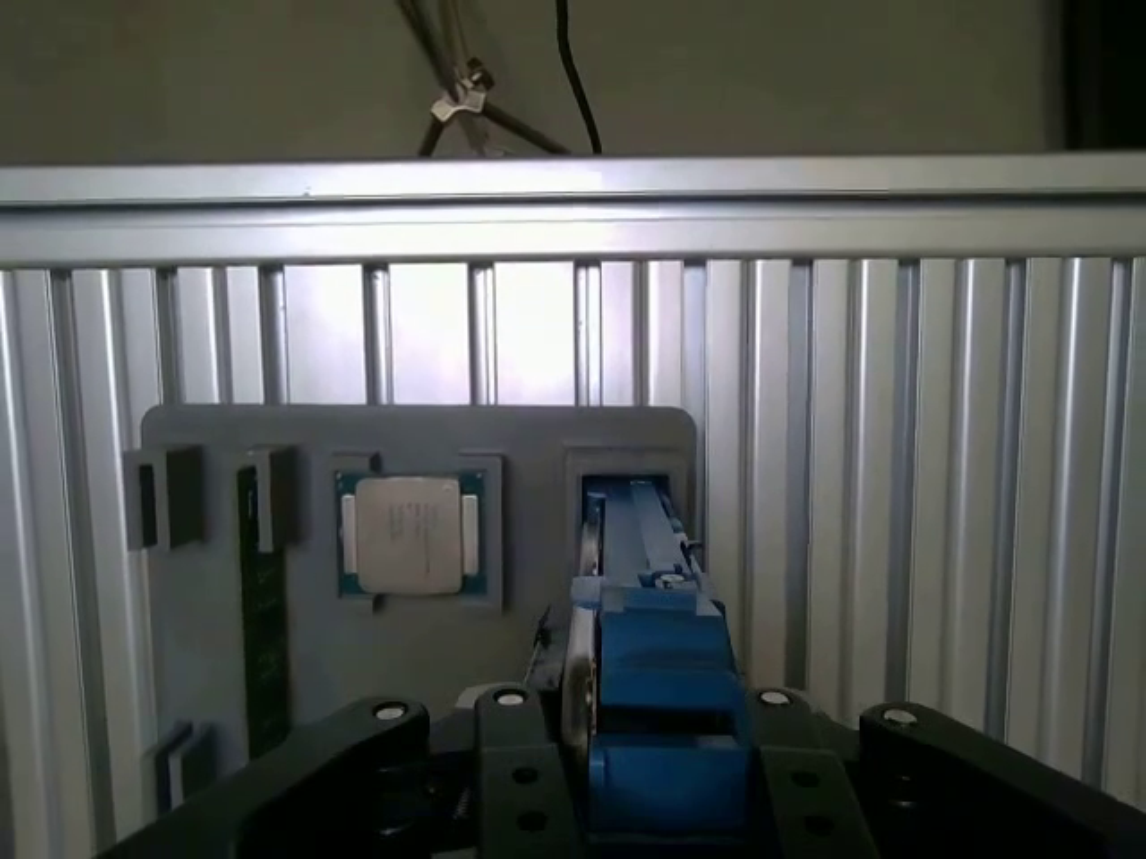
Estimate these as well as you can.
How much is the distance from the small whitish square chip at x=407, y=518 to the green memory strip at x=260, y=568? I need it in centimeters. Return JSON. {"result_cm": 5.4}
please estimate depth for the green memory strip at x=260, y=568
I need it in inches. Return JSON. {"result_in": 9.7}
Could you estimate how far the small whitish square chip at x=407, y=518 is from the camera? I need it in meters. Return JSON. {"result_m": 0.248}
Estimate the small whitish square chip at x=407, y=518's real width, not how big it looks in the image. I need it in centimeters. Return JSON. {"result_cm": 3.7}
